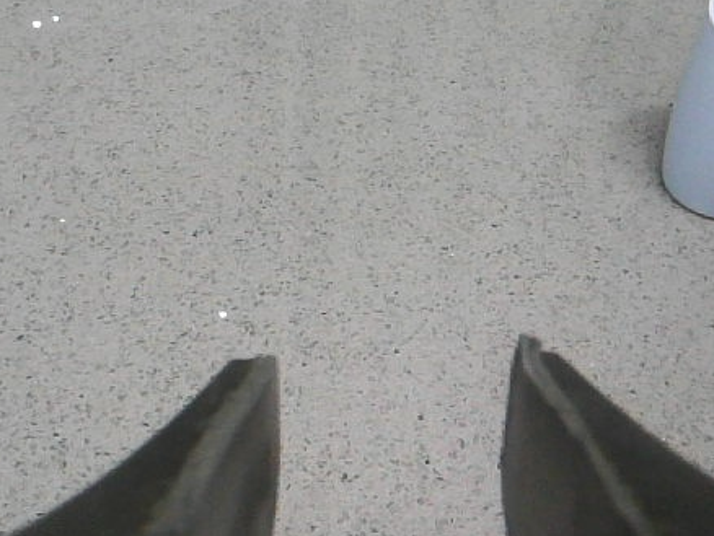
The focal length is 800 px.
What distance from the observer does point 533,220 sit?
1.349 feet

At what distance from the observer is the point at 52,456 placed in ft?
1.05

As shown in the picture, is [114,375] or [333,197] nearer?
[114,375]

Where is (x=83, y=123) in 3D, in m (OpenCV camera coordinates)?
(-0.148, -0.079, 0.440)

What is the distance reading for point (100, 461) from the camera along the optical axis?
32.0 cm

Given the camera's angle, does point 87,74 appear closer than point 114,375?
No

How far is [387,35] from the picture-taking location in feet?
1.66

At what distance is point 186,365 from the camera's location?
0.35 m

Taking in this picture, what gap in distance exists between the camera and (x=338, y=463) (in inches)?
12.76

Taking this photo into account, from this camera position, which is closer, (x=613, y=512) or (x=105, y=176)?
(x=613, y=512)

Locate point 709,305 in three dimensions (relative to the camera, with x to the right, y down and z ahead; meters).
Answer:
(0.170, 0.018, 0.381)

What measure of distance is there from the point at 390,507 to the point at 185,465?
240 millimetres

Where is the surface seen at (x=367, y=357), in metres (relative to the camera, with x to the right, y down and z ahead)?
(0.005, 0.039, 0.355)

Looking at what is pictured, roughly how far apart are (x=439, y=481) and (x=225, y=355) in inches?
4.15

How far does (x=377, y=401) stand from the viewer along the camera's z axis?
34.2 cm

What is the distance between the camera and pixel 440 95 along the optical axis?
472 millimetres

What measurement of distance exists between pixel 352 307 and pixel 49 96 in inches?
8.64

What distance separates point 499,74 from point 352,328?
0.21 m

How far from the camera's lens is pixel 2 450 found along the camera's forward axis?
1.056 ft

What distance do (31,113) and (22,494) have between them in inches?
8.70

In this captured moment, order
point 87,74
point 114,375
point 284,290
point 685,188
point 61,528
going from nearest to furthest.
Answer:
point 61,528
point 114,375
point 284,290
point 685,188
point 87,74

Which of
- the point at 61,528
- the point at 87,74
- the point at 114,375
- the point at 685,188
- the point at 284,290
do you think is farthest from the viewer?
the point at 87,74

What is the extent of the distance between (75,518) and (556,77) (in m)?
0.46
